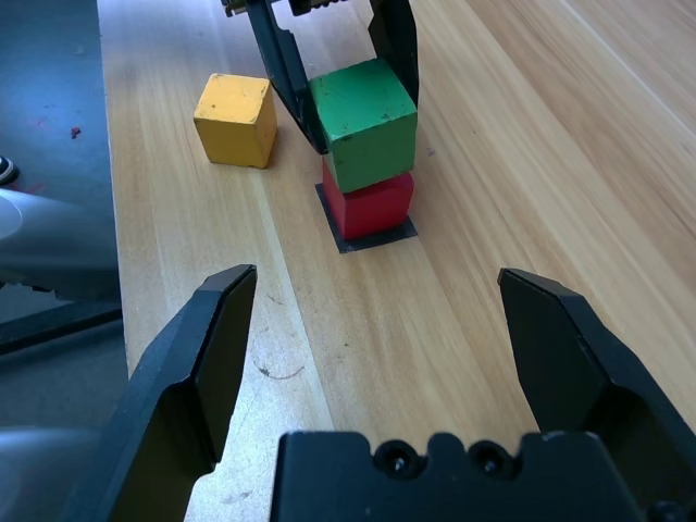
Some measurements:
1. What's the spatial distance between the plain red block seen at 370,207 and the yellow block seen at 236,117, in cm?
9.5
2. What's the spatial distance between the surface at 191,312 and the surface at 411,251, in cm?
17.5
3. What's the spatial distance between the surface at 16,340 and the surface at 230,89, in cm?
90.0
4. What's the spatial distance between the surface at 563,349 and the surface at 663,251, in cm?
22.1
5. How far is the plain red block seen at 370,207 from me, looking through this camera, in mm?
233
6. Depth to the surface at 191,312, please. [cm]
9.5
